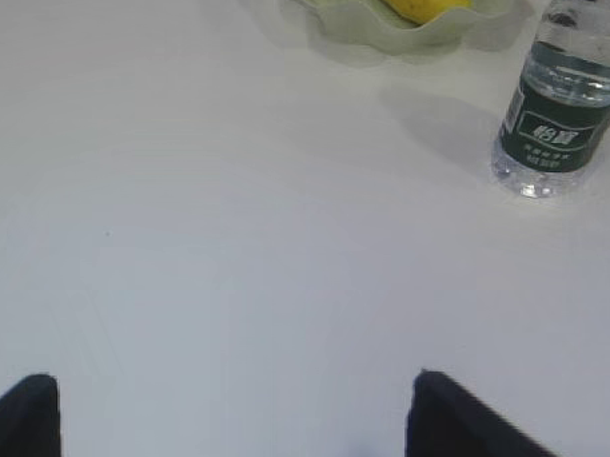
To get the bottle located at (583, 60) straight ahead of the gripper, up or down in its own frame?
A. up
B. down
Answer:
A.
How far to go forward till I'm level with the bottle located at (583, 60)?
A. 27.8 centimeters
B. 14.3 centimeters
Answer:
A.
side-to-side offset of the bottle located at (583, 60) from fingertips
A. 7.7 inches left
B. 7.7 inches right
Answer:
B.
